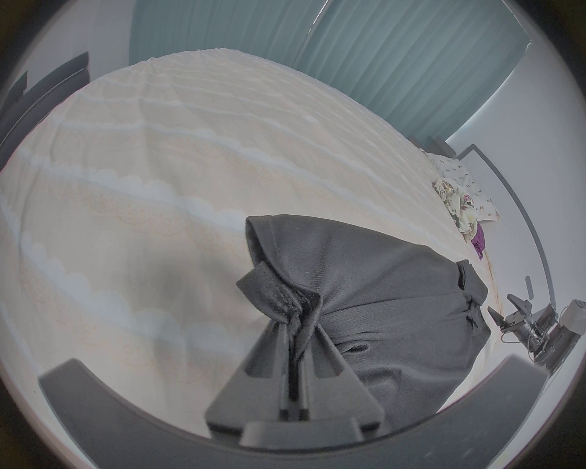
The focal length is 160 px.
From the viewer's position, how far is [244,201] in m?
0.12

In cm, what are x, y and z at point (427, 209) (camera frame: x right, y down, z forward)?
(32.5, -6.0, 30.7)

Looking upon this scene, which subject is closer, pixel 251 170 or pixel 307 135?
pixel 251 170

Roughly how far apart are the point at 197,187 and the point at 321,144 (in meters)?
0.18

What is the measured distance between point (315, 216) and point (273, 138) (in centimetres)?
11.0

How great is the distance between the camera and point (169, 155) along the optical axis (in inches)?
4.11

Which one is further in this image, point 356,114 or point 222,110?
point 356,114

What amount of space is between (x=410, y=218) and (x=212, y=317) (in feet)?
0.98

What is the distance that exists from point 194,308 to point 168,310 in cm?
1.5

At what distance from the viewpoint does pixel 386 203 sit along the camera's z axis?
0.701ft

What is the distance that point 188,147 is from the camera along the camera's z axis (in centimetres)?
11.6

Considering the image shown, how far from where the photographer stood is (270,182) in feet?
0.45

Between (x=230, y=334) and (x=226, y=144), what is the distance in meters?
0.16

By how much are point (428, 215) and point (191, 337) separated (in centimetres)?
44.2

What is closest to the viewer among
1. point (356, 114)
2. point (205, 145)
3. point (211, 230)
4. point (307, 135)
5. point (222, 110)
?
point (211, 230)

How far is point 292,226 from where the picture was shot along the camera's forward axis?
120 mm

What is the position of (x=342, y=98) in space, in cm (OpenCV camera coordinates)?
(24.3, -66.3, 60.0)

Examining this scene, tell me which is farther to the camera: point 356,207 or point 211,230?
point 356,207

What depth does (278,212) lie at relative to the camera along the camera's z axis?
0.12m

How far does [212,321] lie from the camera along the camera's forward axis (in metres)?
0.07

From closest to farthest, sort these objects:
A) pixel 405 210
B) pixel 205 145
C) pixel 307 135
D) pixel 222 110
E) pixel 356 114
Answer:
pixel 205 145 → pixel 222 110 → pixel 307 135 → pixel 405 210 → pixel 356 114

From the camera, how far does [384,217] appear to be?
0.19m

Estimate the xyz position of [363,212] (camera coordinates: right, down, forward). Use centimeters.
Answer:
(8.4, -2.6, 17.6)
